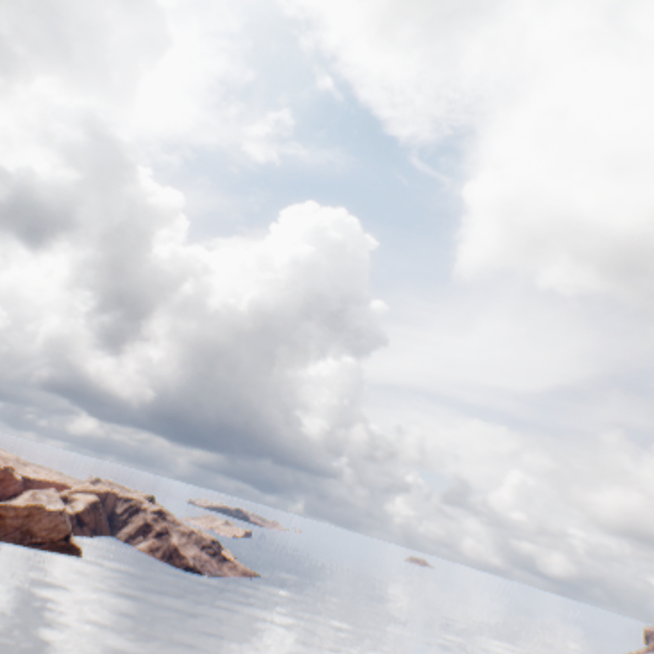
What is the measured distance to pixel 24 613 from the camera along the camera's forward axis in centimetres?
7493

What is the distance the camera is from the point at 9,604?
7636 cm

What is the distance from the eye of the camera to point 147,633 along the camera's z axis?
8321 centimetres

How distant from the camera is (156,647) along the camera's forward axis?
78.8 m

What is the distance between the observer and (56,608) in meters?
80.9

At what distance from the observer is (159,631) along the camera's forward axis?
85.7 metres

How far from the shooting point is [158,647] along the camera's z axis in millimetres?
78979

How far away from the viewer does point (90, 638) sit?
7411 cm
